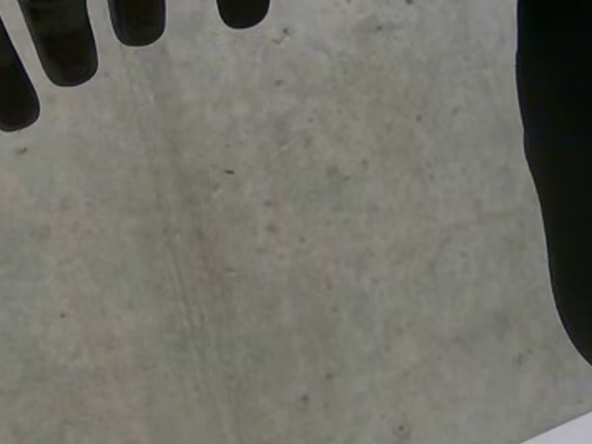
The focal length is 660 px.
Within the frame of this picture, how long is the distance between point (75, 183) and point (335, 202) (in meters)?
0.30

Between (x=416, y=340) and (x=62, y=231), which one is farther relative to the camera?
(x=416, y=340)

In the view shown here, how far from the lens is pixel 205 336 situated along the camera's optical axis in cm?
70.6

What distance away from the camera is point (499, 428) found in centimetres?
84.8

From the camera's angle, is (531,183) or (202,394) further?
(531,183)

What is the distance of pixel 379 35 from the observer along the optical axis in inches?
32.96

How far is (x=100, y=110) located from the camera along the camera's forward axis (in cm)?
68.7

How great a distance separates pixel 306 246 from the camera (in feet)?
2.52

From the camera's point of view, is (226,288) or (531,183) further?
(531,183)

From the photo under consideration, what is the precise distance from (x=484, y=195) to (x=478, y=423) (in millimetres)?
297

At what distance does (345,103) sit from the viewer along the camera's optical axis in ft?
2.65

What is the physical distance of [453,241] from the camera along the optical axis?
85.0 centimetres

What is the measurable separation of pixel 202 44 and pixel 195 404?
15.74 inches

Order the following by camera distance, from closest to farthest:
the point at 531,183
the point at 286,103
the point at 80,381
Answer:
the point at 80,381
the point at 286,103
the point at 531,183

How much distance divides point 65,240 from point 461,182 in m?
0.50

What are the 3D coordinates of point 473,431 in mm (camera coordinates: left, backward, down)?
(-227, -831, 270)

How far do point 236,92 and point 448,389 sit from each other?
0.45 m

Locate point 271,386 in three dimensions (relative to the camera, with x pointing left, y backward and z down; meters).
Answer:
(0.028, -0.730, 0.187)

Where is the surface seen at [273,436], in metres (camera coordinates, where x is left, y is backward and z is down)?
(0.026, -0.724, 0.244)

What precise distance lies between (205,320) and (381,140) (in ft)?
1.03

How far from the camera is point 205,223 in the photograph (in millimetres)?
720

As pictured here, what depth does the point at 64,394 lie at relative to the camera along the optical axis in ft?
2.10

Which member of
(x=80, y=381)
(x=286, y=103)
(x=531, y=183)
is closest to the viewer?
(x=80, y=381)
